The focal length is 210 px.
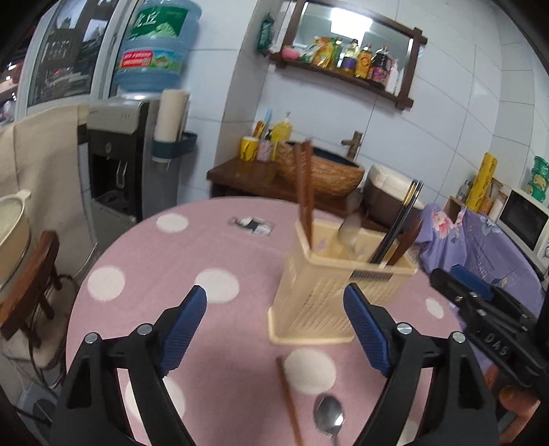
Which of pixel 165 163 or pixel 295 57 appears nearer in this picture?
pixel 165 163

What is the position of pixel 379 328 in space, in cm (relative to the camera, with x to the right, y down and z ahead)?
(4.4, 4.1, 7.4)

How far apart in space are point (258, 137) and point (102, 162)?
753 millimetres

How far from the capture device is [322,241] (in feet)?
0.79

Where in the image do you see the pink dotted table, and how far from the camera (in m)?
[178,261], 0.329 m

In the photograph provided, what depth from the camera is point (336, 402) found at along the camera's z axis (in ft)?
0.58

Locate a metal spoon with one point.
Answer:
[328, 417]

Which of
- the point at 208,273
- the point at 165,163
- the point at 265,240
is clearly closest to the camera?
the point at 208,273

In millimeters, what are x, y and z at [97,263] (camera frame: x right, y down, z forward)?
(-300, 56, 257)

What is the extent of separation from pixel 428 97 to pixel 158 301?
1.40m

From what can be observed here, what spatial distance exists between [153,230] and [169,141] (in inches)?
13.06

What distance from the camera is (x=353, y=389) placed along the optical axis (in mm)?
204

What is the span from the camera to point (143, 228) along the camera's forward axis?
0.37 m

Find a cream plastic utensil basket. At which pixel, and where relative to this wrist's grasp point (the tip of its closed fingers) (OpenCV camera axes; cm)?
(329, 295), offset (5.5, 3.0, 6.8)

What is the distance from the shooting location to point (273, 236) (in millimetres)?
466

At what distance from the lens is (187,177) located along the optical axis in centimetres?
82.7

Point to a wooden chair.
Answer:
[31,285]

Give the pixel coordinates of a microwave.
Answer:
(525,226)

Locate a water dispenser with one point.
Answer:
[120,161]

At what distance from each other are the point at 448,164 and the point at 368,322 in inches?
53.37

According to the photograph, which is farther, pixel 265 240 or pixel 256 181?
pixel 256 181

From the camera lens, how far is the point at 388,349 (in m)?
0.06

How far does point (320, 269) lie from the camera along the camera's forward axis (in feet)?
0.58
